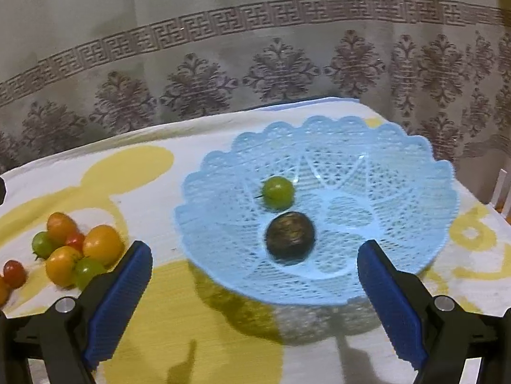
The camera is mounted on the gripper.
> Is the breadth of the rough dark-brown fruit seen at (x=291, y=233) smaller than 2 centimetres? True or false?
False
> Which of these two is further from the camera: the glossy green tomato seen at (x=42, y=246), the rough dark-brown fruit seen at (x=291, y=233)?
The glossy green tomato
> Guess how far the small red tomato seen at (x=13, y=274) is from the lens. Measure in centimeters.
21.3 centimetres
